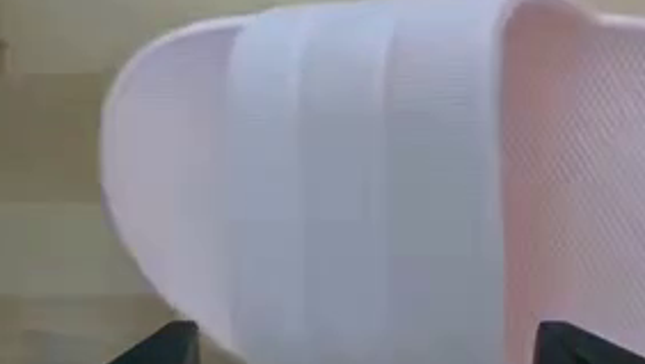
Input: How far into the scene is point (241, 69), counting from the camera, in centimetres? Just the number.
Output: 17.8
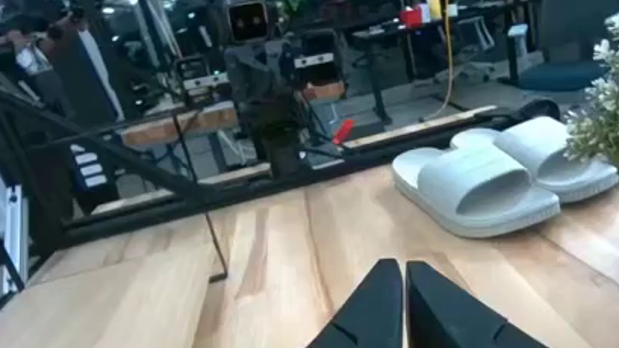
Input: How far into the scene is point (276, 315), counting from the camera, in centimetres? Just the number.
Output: 44.3
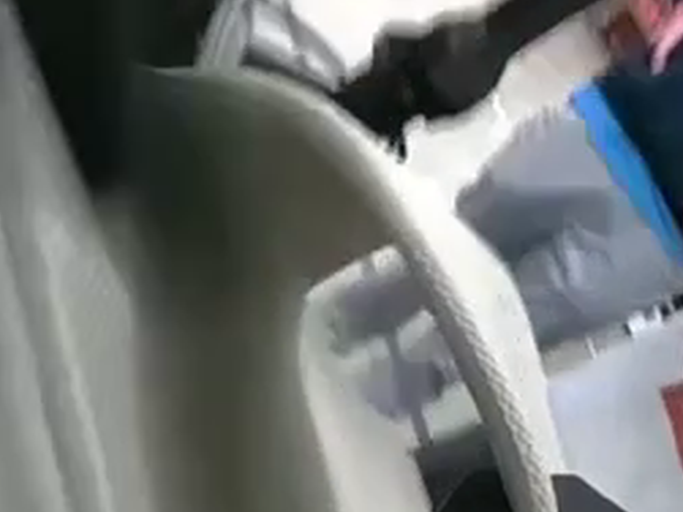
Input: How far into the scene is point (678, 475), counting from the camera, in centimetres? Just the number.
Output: 76.8
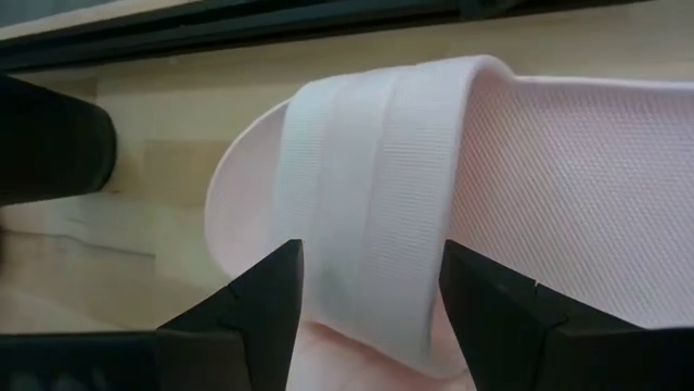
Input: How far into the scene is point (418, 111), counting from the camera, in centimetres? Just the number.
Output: 10.9
